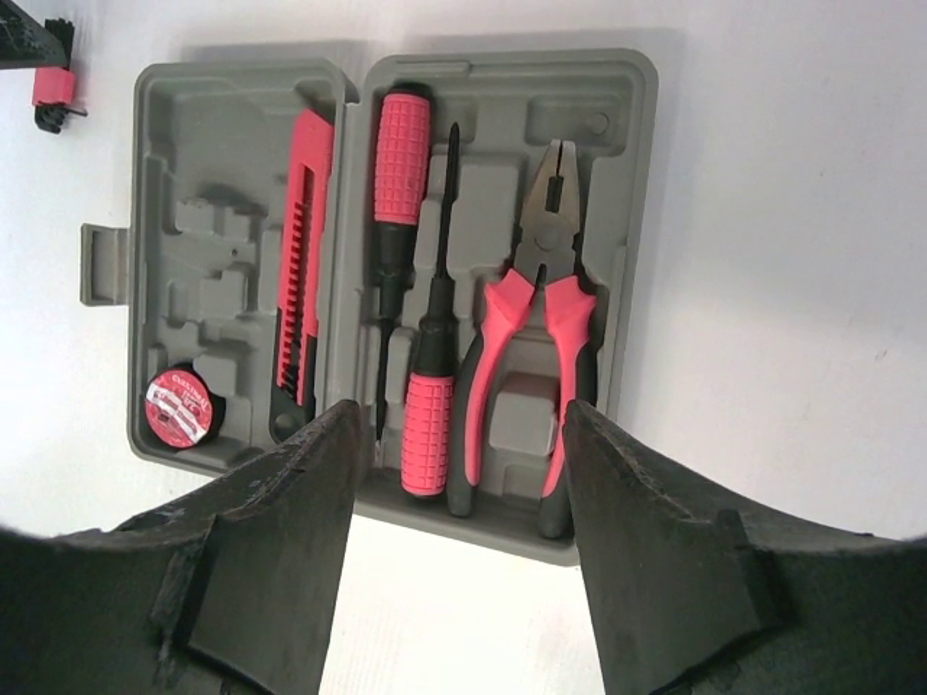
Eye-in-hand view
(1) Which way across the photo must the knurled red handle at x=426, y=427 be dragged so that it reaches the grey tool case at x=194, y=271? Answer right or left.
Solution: left
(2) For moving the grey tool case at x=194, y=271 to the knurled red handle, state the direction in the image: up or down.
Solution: down
